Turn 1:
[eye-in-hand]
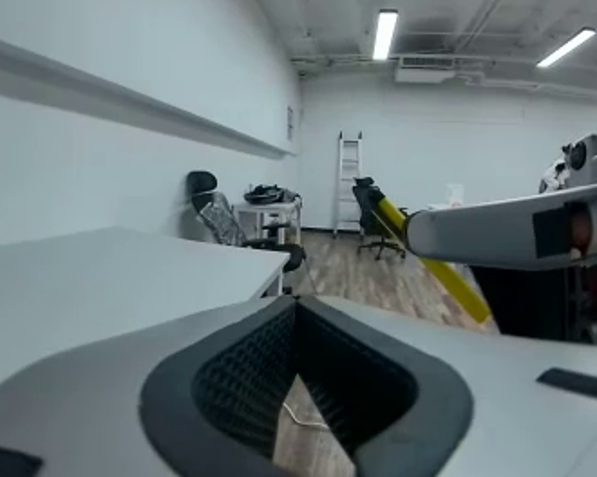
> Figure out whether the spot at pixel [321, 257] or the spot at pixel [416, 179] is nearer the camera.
the spot at pixel [321, 257]
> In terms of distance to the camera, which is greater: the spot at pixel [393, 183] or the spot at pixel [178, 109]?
the spot at pixel [393, 183]
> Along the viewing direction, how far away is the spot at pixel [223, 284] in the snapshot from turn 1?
2.6 ft
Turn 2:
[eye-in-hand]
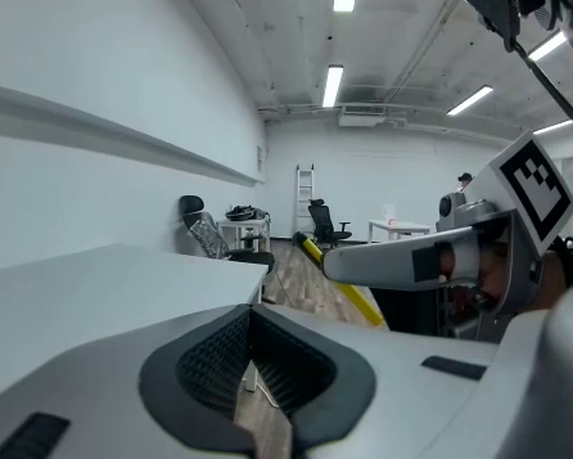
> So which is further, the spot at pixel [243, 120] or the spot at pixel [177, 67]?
the spot at pixel [243, 120]
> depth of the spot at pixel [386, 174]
14.2 ft
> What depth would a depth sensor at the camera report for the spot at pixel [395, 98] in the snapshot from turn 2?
12.1 ft
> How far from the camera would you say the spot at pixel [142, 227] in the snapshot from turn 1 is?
5.2 ft
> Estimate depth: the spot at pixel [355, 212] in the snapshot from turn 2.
14.7 ft
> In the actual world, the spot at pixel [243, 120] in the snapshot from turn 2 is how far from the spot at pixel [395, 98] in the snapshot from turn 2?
11.6 ft
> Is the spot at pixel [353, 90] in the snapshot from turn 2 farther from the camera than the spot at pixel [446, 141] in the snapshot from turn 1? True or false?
false
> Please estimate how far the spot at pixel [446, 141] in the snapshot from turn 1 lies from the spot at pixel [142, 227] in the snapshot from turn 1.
15.5 ft
